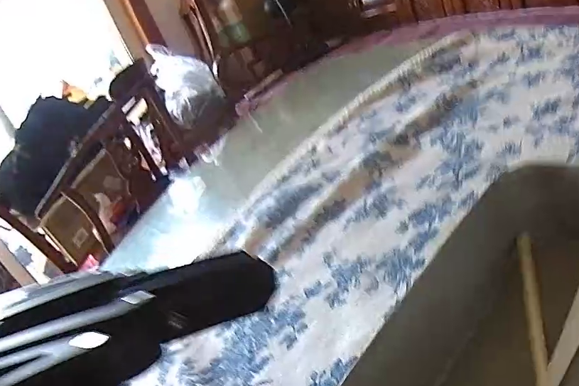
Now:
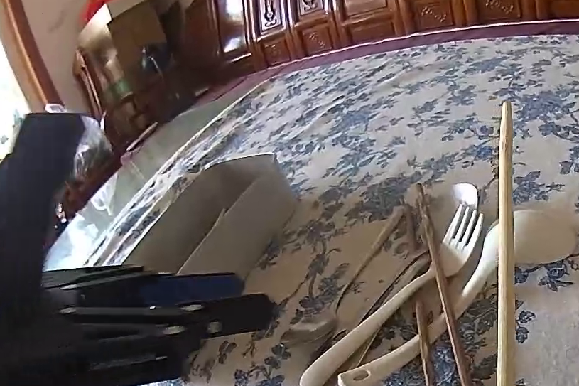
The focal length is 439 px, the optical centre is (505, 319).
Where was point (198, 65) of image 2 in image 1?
[330, 14]
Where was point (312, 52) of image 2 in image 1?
[474, 11]
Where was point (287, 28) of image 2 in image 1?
out of view
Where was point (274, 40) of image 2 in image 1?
out of view
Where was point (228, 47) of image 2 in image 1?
out of view
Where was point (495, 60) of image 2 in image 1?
out of view
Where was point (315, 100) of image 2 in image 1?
out of view
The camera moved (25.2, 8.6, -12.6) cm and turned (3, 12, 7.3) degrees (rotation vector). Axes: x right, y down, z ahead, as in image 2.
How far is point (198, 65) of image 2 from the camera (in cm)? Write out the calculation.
Same point in image 1: (330, 14)
Lens distortion: too large to triangulate
Depth by eye ≈ 143.5 cm
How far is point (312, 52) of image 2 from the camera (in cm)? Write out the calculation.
Same point in image 1: (474, 11)
Lens distortion: too large to triangulate
Depth by eye ≈ 131.2 cm
